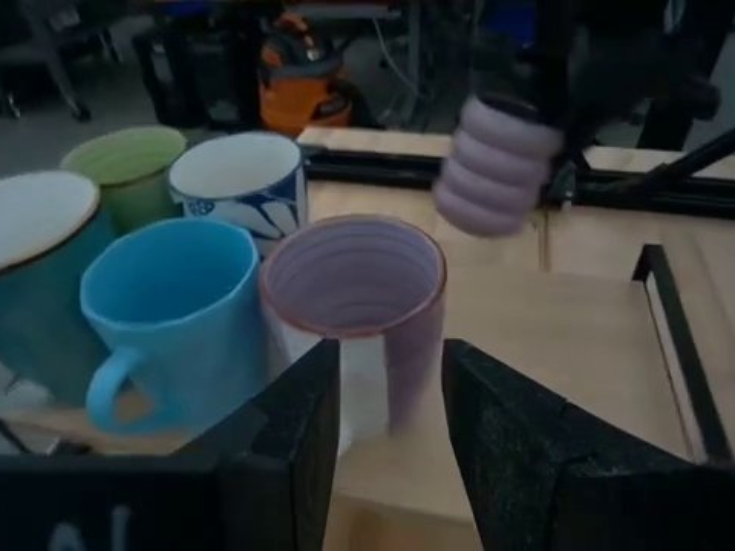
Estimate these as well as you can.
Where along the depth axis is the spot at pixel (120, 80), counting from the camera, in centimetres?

Its depth is about 376.0 cm.

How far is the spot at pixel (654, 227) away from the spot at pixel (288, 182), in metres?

Roughly 0.555 m in a straight line.

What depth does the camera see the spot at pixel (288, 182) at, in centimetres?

That's 28.8 cm.

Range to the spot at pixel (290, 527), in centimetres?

Estimated at 6.0 cm.

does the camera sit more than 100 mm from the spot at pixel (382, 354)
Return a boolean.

true

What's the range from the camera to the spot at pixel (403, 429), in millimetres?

Its depth is about 274 mm.

